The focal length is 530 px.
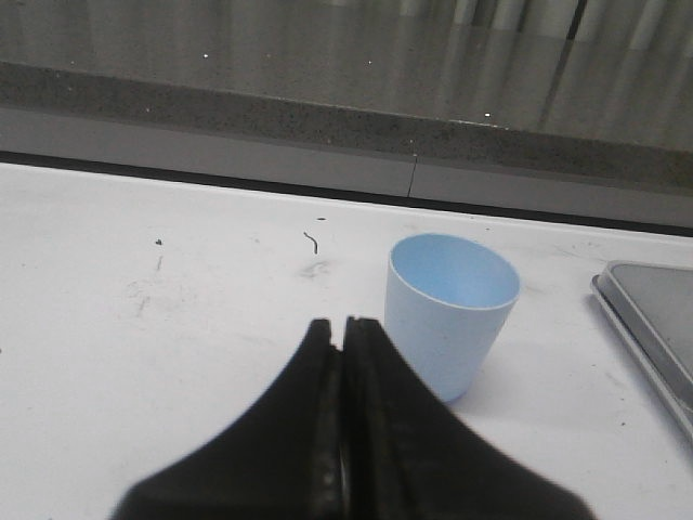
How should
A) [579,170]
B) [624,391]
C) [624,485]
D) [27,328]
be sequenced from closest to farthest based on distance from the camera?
1. [624,485]
2. [27,328]
3. [624,391]
4. [579,170]

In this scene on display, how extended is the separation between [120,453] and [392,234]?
29.9 centimetres

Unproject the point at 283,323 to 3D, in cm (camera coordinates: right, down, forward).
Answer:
(-4.4, 6.0, 36.7)

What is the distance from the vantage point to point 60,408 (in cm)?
28.5

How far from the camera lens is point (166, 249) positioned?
0.42m

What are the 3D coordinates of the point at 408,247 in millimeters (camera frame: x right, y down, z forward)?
(38, 7, 329)

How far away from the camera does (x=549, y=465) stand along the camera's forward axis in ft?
0.97

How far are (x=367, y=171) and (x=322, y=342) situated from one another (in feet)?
1.42

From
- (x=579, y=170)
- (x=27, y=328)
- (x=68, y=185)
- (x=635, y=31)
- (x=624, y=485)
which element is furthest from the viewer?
(x=635, y=31)

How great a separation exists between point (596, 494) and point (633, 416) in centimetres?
7.5

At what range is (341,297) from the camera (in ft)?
1.32

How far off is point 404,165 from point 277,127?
0.13m

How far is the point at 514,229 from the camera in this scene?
1.774 feet

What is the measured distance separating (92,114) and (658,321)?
49.6 cm

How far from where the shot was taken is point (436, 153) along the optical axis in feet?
1.71

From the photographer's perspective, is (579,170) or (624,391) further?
(579,170)

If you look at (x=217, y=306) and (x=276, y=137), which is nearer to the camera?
(x=217, y=306)

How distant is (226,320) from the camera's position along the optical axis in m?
0.36

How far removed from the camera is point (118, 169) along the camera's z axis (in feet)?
1.74

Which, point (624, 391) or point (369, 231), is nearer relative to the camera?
point (624, 391)

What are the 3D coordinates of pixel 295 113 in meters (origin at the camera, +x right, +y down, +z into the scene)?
(-0.049, -0.115, 0.497)

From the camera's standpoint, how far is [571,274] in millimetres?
477

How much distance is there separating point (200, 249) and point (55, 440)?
0.19 m
